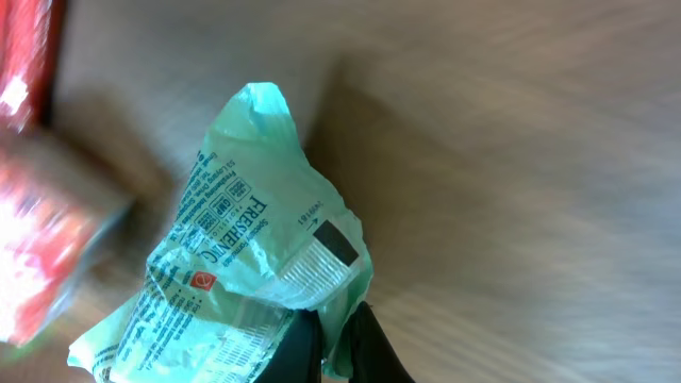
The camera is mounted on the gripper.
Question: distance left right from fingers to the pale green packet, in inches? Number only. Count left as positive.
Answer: +0.7

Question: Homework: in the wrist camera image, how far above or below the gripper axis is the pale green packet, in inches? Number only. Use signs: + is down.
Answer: -1.0

